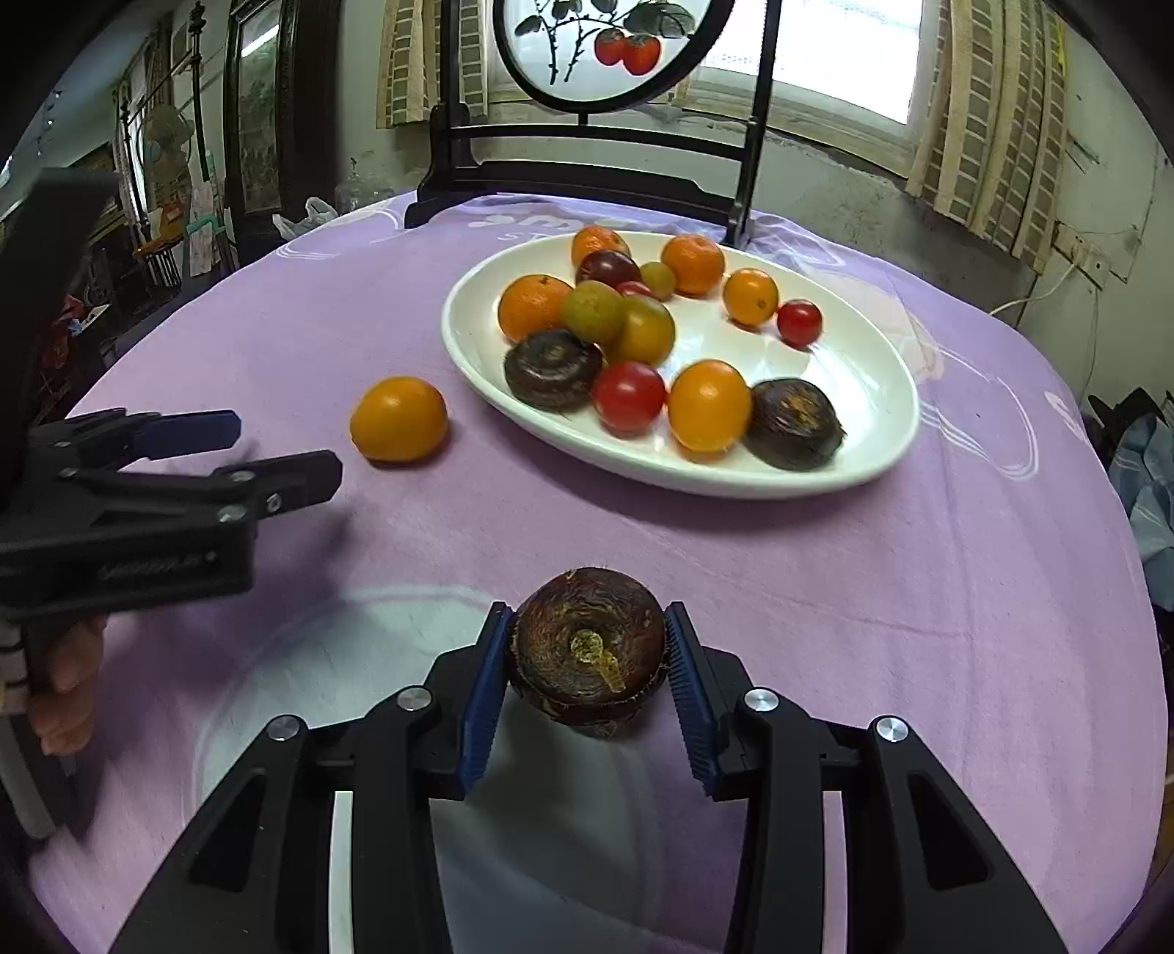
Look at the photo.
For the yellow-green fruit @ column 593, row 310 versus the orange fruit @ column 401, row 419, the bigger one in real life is the orange fruit.
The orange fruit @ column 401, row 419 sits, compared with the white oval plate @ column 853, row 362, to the left in the photo.
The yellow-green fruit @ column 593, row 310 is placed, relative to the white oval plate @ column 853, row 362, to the left in this shot.
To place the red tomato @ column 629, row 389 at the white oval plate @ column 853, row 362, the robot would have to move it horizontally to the right in the image.
